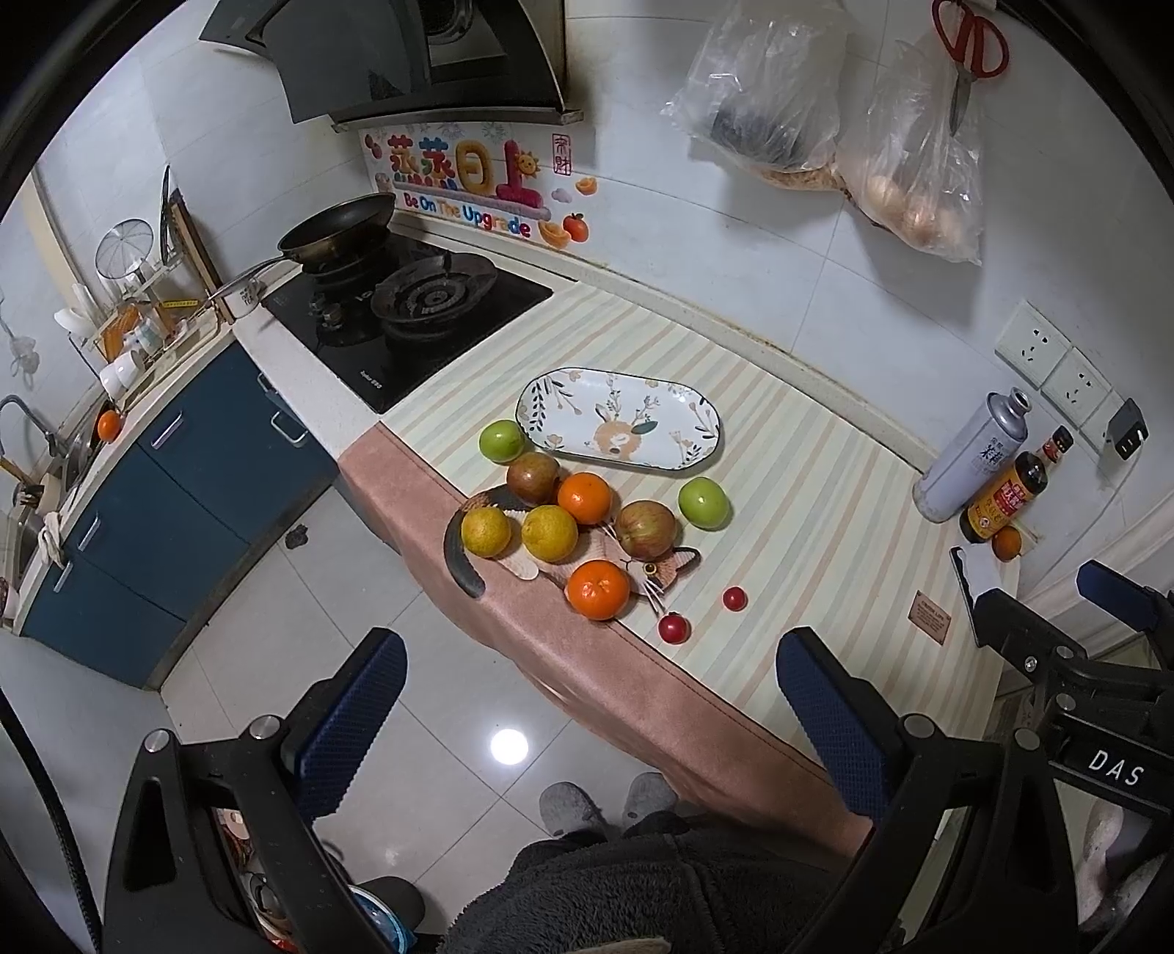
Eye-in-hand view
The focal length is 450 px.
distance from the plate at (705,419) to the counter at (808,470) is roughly 16.8 centimetres
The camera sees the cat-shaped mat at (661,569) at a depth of 52.1 centimetres.
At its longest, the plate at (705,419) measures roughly 28.7 centimetres.
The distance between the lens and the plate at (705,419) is 61.4 centimetres.
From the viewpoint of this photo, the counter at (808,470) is 59.4 centimetres away.
